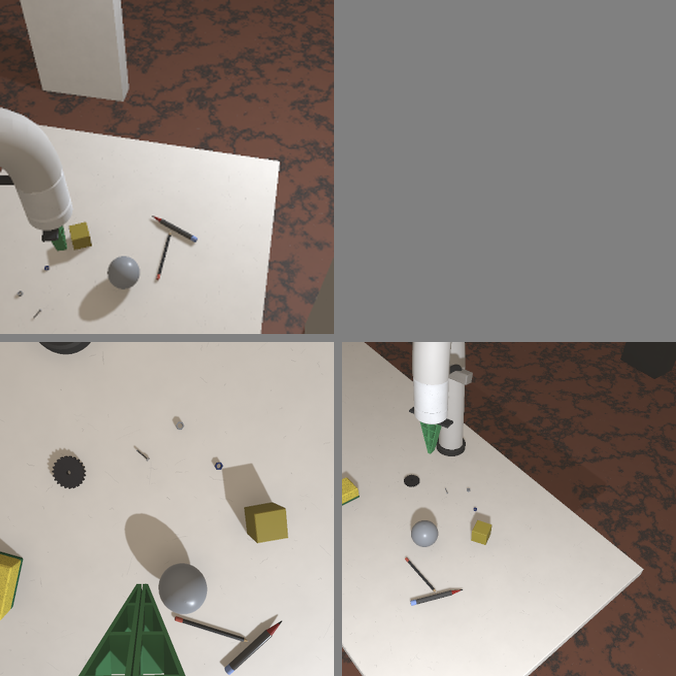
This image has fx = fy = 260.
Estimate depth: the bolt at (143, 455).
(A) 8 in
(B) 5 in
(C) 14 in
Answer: C
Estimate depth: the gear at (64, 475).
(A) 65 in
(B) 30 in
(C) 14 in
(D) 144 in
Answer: C
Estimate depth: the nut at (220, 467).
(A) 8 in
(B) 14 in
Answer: B
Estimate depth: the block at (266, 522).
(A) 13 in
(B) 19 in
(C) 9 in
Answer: A
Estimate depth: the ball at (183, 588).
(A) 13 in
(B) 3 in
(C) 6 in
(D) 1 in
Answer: A
